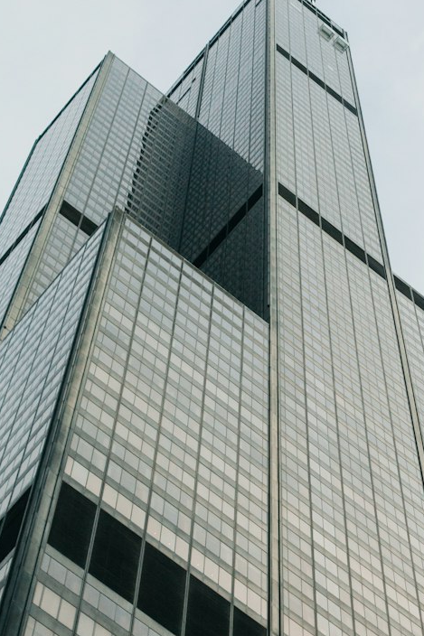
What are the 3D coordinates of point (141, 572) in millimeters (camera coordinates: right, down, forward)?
(-4282, 15587, 72578)

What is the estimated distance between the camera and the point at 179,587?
74171 millimetres

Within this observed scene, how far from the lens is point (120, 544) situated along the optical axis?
241 feet

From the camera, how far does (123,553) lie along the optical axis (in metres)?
72.7

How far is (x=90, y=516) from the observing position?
73705 mm

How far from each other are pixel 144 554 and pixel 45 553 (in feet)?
27.5

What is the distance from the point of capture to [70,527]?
7169 centimetres

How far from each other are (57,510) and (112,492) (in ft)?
18.7

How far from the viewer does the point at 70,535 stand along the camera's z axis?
70.9 metres

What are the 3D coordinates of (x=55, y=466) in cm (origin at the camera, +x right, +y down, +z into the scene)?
(-986, 944, 7530)

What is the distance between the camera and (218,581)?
7769cm

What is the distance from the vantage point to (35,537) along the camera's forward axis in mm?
68511

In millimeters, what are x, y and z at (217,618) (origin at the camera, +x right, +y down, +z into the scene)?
(364, 18946, 74513)

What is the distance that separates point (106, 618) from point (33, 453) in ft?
52.0

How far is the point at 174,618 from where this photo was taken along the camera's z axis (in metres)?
71.2

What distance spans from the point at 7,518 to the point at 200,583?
12909mm
